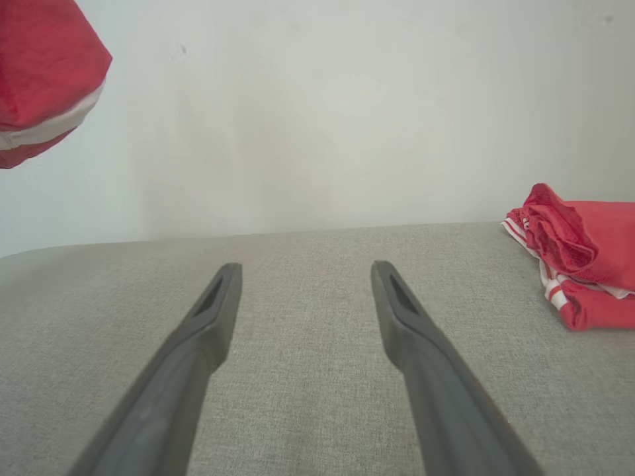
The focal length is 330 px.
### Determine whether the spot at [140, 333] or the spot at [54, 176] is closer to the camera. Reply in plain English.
In this photo, of the spot at [140, 333] and the spot at [54, 176], the one closer to the camera is the spot at [140, 333].

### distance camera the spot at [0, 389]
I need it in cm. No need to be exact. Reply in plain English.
Relative to the camera, the spot at [0, 389] sits at a depth of 23 centimeters.

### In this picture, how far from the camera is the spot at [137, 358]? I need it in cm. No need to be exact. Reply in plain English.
The spot at [137, 358] appears at a camera distance of 23 centimeters.

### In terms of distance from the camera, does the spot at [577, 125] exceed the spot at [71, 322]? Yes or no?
Yes.

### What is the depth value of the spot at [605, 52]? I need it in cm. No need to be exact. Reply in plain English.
The depth of the spot at [605, 52] is 41 centimeters.

